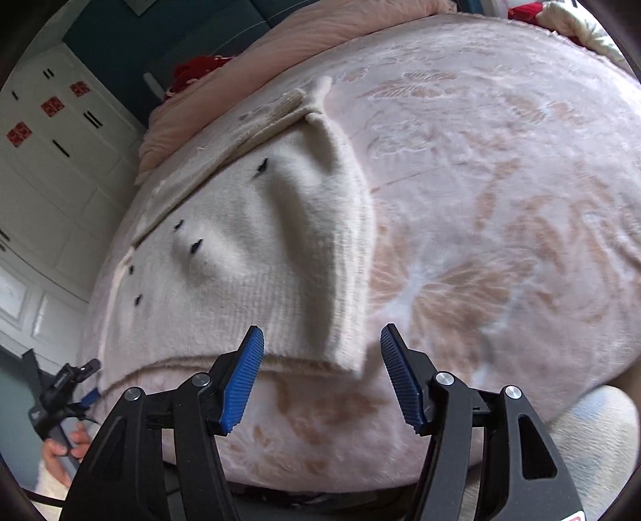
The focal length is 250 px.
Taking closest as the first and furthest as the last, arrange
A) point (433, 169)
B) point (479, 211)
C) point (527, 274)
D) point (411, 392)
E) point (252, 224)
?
point (411, 392)
point (527, 274)
point (479, 211)
point (433, 169)
point (252, 224)

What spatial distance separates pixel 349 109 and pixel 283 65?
70.4 centimetres

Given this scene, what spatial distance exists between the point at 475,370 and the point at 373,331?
0.059 metres

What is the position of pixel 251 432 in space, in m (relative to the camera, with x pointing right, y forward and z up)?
(-0.048, 0.139, -0.111)

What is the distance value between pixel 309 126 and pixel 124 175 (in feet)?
6.112

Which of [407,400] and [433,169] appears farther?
[433,169]

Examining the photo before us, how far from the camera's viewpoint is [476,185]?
0.138 metres

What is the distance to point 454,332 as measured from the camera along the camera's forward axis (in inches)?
4.30

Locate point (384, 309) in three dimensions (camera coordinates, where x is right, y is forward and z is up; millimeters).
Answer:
(34, 132, -22)

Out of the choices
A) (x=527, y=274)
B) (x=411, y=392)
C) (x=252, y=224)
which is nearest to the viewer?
(x=411, y=392)

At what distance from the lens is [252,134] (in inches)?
12.67

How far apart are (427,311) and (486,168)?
116mm

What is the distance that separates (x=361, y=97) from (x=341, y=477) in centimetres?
41.4

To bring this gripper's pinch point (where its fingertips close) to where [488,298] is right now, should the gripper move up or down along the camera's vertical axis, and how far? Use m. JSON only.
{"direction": "up", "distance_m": 0.022}

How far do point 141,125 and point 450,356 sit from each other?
2536mm

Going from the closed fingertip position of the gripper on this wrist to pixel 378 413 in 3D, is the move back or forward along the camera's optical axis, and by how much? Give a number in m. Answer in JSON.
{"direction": "back", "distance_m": 0.022}

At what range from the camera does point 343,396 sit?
0.120 meters

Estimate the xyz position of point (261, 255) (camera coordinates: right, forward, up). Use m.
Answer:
(-0.049, 0.198, 0.011)

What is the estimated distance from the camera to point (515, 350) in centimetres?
8.9

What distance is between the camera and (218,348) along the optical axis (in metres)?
0.170

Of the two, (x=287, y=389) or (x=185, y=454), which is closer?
(x=185, y=454)

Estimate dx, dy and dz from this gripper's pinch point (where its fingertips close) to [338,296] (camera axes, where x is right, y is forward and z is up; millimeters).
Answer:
(8, 7, 22)

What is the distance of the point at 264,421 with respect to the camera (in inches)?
5.34

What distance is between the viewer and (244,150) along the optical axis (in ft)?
1.103

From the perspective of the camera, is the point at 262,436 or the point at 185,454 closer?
the point at 185,454

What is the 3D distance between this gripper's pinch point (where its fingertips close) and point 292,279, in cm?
5.4

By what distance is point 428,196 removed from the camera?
0.504 ft
